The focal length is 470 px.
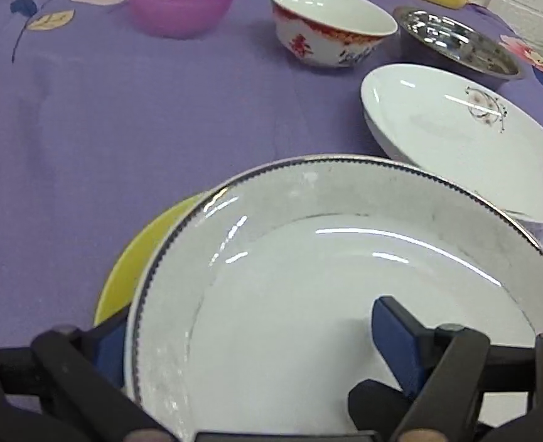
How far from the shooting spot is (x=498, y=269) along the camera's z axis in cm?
18.0

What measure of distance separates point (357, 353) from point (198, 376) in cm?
5.3

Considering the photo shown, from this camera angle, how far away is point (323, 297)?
0.163 meters

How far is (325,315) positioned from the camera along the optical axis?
6.23 inches

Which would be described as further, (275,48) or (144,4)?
(275,48)

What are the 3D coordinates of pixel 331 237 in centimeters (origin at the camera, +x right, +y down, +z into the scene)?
(2.3, 0.6, 18.0)

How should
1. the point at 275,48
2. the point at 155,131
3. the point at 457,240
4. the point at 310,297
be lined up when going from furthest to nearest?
the point at 275,48 → the point at 155,131 → the point at 457,240 → the point at 310,297

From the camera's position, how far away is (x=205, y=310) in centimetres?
14.9

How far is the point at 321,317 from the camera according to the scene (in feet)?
0.517

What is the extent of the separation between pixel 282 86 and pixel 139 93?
10.8 centimetres

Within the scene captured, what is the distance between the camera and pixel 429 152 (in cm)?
31.9

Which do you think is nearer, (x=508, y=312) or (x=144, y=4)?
(x=508, y=312)

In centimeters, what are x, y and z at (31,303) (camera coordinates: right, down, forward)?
(-9.7, 3.5, 17.0)

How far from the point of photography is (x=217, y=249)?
0.519 ft

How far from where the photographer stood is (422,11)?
0.440 m

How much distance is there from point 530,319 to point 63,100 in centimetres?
28.1

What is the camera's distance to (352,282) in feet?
0.555

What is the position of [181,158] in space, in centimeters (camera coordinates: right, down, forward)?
(-5.0, -3.4, 25.4)

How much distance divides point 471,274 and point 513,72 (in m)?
0.319

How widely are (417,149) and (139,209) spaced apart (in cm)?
19.7

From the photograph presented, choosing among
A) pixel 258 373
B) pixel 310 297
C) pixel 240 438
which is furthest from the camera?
pixel 310 297

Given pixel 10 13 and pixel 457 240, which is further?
pixel 10 13

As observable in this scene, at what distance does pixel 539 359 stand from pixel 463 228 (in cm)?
11.1
